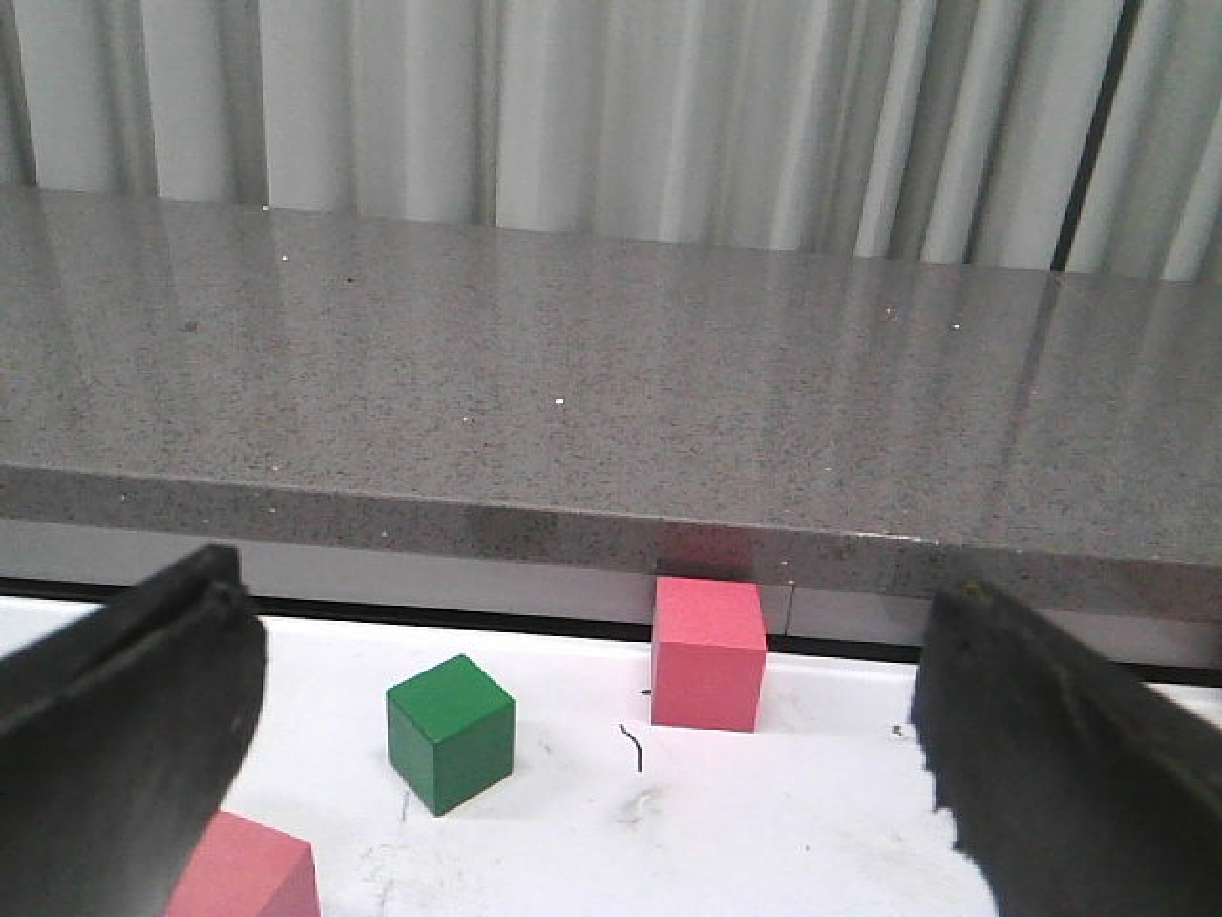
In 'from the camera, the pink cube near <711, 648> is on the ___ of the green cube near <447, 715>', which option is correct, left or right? right
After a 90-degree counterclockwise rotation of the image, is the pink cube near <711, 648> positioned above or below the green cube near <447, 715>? above
